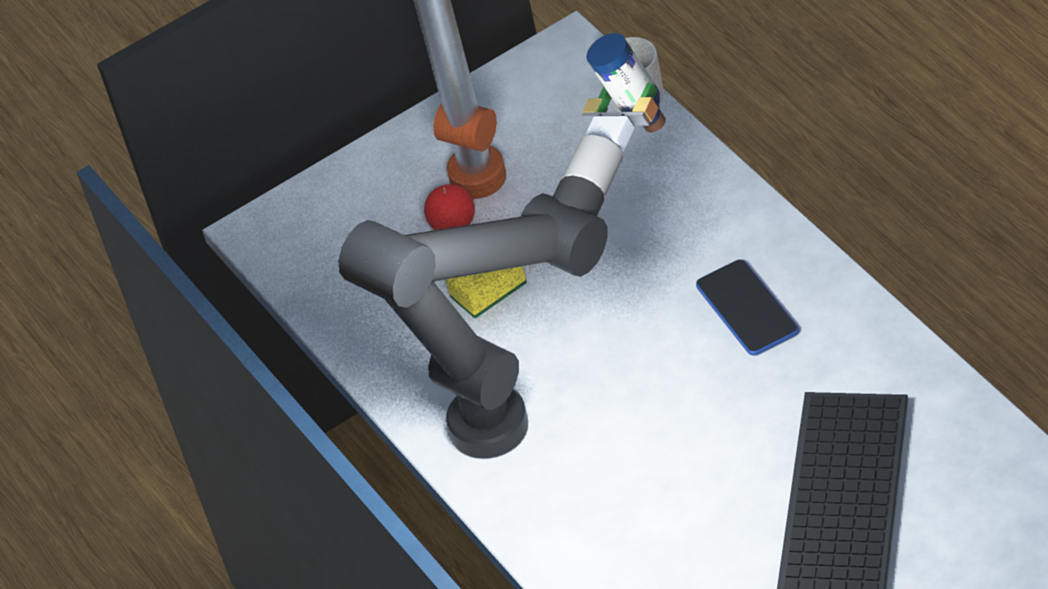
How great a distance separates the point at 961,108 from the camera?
5414 millimetres

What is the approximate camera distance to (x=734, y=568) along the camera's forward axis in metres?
3.970

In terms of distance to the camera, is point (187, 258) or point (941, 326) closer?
point (187, 258)

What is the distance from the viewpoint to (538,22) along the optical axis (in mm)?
5715

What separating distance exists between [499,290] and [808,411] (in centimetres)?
46.8

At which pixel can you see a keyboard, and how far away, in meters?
(843, 492), 4.003 meters

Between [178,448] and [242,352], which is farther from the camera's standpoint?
[178,448]

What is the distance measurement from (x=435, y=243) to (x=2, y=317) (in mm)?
1763

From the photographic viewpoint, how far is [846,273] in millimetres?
4258

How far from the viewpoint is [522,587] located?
400.4cm

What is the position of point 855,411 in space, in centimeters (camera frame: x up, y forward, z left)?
(-14.7, 408.0, -41.4)

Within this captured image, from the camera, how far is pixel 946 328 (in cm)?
510.3

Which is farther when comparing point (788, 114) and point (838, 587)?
point (788, 114)

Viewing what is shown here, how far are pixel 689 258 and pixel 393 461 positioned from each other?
942mm

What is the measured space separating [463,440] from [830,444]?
0.464 metres

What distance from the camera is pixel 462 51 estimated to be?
428.7 cm

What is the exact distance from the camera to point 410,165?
14.823 ft

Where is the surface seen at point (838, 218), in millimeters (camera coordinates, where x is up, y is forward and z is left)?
(123, 5293, -510)

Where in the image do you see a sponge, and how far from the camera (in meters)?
(485, 289), 4.288 meters
